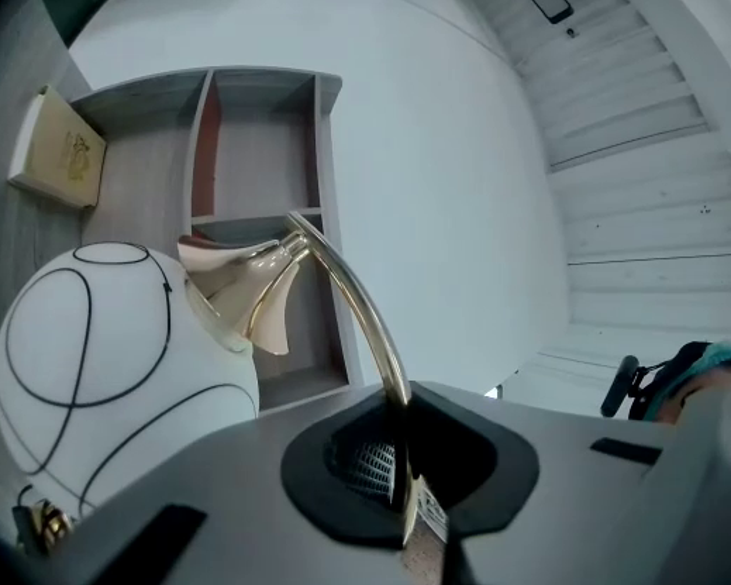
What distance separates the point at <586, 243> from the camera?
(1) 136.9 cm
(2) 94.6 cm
2
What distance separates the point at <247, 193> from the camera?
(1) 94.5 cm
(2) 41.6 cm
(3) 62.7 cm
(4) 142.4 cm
2
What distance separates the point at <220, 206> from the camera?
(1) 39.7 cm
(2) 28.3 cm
1
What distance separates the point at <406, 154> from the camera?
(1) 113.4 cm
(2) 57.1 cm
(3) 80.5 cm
2
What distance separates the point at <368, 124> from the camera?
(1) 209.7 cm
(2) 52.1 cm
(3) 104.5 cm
2
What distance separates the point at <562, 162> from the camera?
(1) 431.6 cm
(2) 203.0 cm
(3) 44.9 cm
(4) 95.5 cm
4
